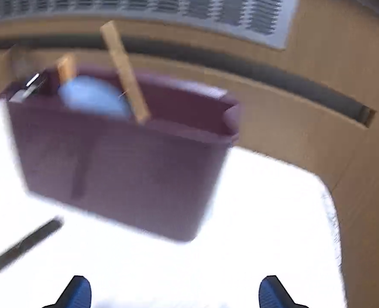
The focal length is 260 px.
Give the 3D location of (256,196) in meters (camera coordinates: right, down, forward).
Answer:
(0.074, 0.046, 0.284)

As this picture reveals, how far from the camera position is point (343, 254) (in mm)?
436

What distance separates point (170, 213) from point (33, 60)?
1.134 feet

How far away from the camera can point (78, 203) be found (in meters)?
0.21

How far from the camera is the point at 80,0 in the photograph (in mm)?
296

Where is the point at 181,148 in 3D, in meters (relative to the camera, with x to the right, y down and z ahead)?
(-0.005, -0.004, 0.164)

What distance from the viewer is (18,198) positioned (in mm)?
214

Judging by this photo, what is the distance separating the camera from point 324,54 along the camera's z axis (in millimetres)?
283

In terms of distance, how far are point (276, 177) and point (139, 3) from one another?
0.28 m

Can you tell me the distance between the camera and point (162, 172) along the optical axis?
17.8cm

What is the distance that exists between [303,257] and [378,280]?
45.5 centimetres

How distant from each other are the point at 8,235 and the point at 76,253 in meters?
0.07

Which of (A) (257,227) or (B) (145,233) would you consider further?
(A) (257,227)

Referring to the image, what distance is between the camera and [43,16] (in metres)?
0.31

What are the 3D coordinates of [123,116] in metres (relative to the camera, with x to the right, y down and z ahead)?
(-0.040, -0.024, 0.160)

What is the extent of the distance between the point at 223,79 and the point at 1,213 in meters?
0.29

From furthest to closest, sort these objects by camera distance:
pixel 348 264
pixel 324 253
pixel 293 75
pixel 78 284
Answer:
pixel 348 264 > pixel 293 75 > pixel 324 253 > pixel 78 284

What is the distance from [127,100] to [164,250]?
133mm

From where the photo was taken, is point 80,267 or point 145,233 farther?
point 145,233

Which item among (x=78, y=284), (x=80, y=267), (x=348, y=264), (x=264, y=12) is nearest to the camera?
(x=78, y=284)

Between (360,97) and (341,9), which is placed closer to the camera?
(341,9)

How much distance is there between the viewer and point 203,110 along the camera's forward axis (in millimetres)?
224

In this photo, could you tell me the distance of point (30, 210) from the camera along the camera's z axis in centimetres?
20.6
